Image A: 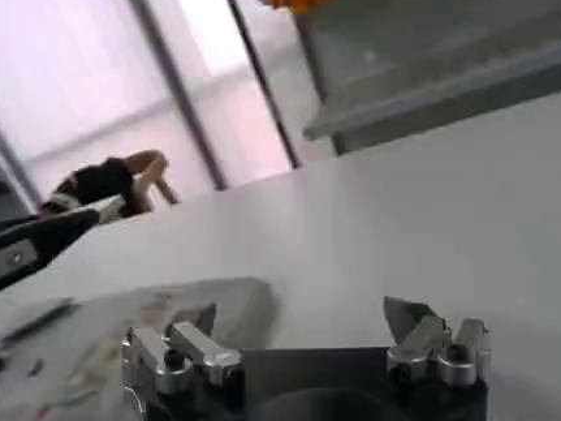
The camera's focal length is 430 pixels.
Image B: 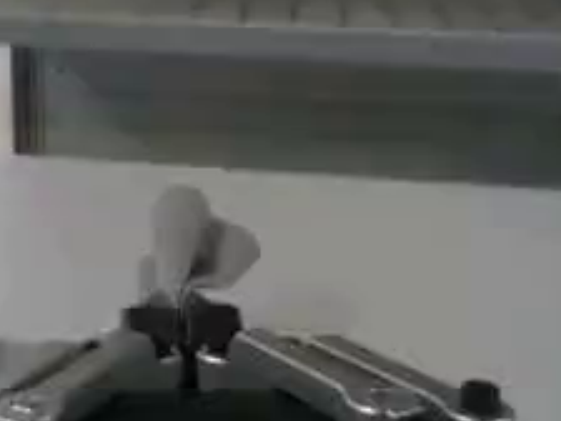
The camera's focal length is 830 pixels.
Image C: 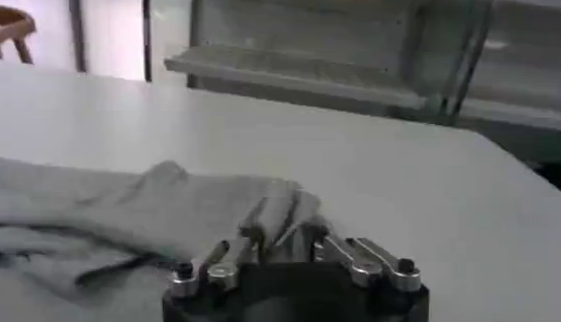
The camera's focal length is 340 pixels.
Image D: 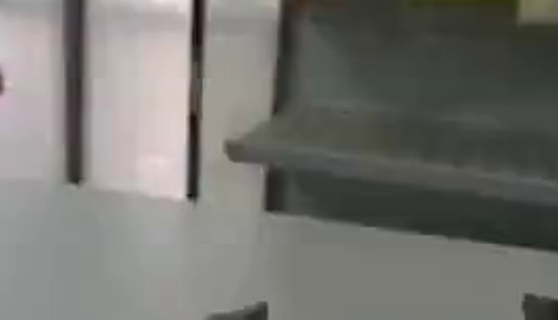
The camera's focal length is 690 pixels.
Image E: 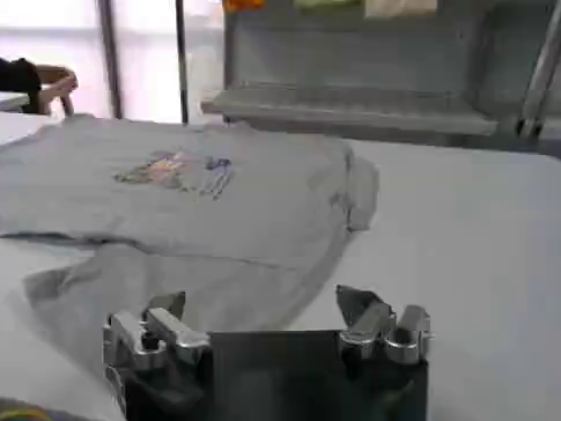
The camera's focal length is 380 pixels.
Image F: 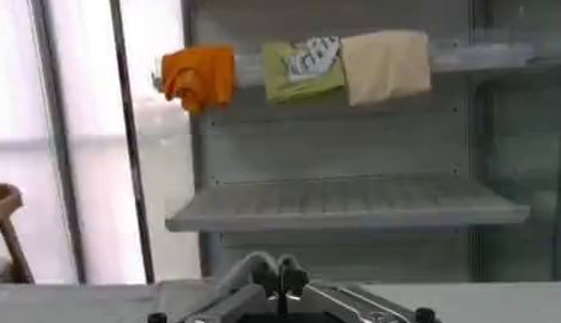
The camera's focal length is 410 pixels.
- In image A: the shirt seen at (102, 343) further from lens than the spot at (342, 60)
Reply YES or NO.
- NO
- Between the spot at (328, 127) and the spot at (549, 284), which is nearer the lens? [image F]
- the spot at (549, 284)
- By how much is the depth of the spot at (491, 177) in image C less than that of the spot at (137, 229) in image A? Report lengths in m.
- 0.26 m
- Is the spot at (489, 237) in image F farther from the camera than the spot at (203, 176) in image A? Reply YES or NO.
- NO
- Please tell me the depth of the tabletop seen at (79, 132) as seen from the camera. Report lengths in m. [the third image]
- around 0.39 m
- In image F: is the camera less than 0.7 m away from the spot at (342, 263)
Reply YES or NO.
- NO
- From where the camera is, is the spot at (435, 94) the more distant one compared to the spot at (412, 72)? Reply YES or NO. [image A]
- NO
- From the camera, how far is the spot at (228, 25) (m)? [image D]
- around 1.70 m
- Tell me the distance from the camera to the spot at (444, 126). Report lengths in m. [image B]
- around 1.33 m
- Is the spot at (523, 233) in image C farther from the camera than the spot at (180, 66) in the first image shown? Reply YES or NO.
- NO
